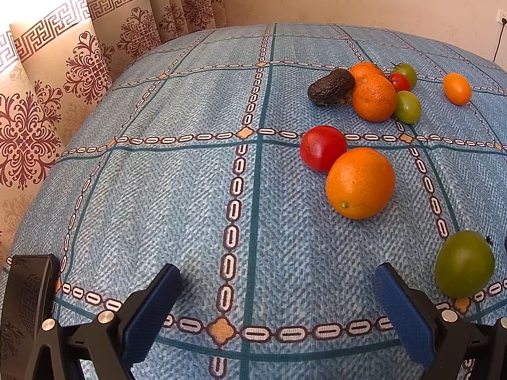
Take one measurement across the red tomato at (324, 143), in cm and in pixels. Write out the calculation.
True size ≈ 3.0 cm
Edge pixels: (305, 165), (337, 129)
Apparent size = √((337 - 305)² + (165 - 129)²) = 48 px
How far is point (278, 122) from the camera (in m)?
0.175
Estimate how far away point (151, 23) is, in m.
0.368
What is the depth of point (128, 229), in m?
0.126
